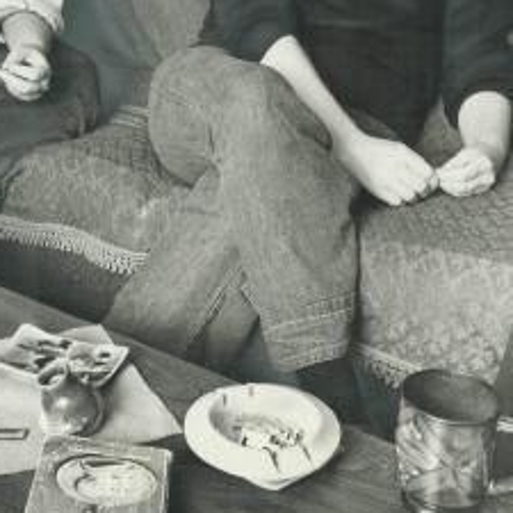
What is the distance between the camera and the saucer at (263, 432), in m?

About 1.26 m.

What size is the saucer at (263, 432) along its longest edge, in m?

It's about 0.12 m long.

